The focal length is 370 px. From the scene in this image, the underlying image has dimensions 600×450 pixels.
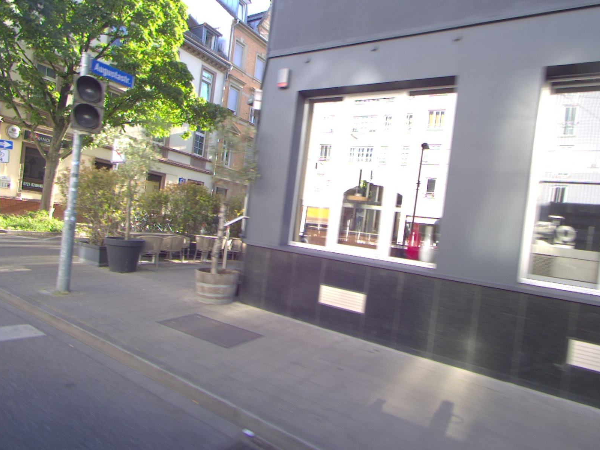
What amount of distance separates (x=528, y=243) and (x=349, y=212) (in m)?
7.68

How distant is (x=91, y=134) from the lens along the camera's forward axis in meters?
5.74

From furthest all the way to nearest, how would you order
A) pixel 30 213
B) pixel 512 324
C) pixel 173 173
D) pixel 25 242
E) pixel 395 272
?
pixel 173 173, pixel 30 213, pixel 25 242, pixel 395 272, pixel 512 324

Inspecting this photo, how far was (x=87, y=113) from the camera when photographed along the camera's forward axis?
5.65 m

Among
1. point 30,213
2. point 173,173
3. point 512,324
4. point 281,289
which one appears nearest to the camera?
point 512,324

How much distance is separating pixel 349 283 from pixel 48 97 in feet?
53.5

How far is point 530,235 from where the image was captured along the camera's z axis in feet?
14.0

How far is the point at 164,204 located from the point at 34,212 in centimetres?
760

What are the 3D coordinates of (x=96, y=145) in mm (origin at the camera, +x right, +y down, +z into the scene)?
(-4226, -1595, 8038)

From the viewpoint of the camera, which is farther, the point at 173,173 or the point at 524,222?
the point at 173,173

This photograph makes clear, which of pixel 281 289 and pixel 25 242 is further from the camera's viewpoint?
pixel 25 242

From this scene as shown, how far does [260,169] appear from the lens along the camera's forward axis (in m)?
6.06

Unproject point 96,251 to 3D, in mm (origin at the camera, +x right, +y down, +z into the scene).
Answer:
(-4478, 564, 8455)

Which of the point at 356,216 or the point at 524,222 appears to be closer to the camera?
the point at 524,222

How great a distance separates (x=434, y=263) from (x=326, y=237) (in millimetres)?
1650

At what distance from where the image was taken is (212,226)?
12952 millimetres

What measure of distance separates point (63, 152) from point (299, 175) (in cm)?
1799

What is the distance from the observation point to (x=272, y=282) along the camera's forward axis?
575 cm

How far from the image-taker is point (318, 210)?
21.5ft

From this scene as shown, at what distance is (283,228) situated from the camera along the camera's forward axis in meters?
5.82

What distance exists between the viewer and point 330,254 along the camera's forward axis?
17.7 ft

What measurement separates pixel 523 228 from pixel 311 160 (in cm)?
358

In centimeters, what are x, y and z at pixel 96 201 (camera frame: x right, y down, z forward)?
(-451, -50, 854)
